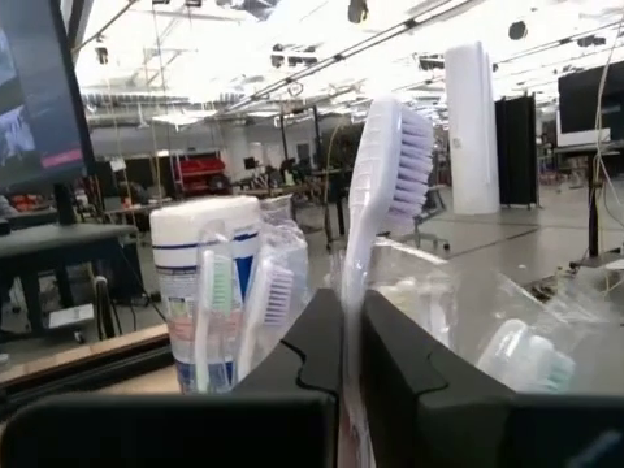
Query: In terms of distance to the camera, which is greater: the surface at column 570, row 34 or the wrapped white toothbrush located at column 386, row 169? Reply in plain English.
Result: Of the surface at column 570, row 34 and the wrapped white toothbrush located at column 386, row 169, the one farther from the camera is the surface at column 570, row 34.
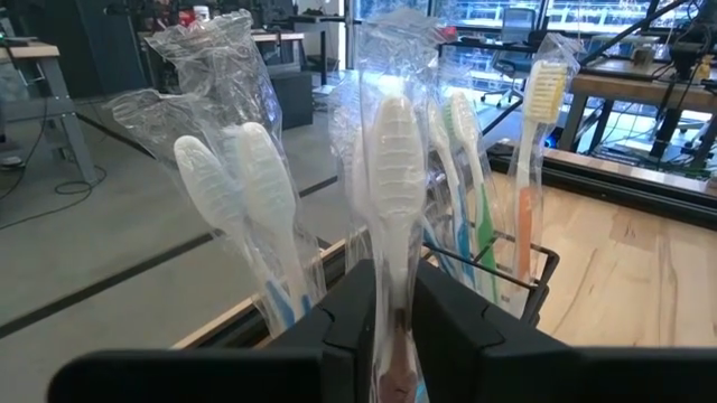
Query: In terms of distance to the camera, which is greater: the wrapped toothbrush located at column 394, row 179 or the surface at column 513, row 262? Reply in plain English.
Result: Of the wrapped toothbrush located at column 394, row 179 and the surface at column 513, row 262, the one farther from the camera is the surface at column 513, row 262.
